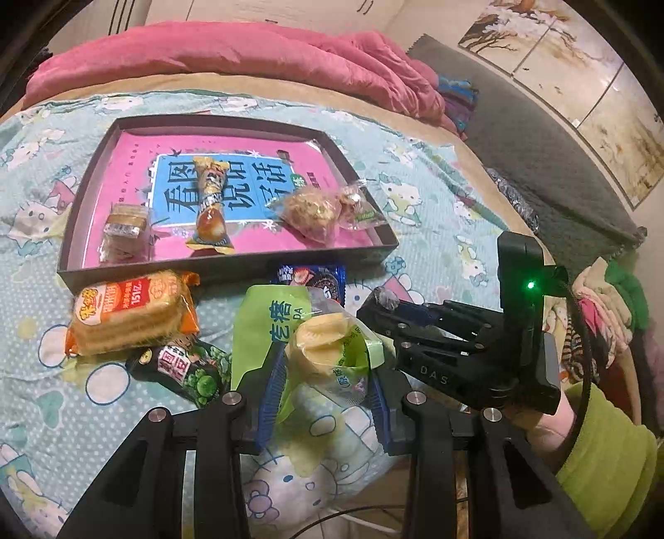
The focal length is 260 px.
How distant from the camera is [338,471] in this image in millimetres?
159

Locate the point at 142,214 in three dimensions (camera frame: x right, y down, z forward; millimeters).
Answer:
(-136, -51, 148)

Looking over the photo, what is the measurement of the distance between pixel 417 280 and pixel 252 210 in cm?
19.6

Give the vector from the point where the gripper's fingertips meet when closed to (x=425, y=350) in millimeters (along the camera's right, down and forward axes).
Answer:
(66, 10, 29)

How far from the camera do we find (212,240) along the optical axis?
7.04 inches

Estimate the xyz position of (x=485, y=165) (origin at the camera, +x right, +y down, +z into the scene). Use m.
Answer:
(0.953, -0.715, 1.204)

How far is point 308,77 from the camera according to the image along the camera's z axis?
0.550m

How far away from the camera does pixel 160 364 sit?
12.4 cm

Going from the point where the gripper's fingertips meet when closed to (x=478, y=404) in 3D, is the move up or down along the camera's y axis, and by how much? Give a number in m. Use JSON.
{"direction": "down", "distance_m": 0.040}

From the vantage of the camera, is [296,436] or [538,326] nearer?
[538,326]

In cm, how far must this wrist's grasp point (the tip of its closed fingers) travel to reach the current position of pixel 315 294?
3.0

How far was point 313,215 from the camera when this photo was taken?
0.749 feet

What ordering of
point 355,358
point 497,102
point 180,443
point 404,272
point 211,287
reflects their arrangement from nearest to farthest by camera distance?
1. point 180,443
2. point 355,358
3. point 211,287
4. point 404,272
5. point 497,102

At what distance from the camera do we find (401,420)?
70 millimetres

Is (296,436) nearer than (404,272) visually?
Yes

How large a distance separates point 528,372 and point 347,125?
20.50 inches

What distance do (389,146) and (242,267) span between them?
1.537 feet

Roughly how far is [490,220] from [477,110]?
1.322 meters

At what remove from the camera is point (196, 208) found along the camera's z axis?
0.208 m

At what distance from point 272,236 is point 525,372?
22.9cm

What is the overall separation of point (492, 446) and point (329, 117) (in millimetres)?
563

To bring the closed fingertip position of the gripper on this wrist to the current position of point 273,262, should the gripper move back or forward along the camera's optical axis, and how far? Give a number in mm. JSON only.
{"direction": "forward", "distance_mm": 61}

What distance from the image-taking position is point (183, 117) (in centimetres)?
23.4

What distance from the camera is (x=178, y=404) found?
0.131 metres

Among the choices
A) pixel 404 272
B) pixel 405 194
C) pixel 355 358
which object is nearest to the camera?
pixel 355 358

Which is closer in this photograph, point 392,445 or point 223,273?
point 392,445

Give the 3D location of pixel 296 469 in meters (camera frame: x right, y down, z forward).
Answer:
(-0.021, 0.132, 0.146)
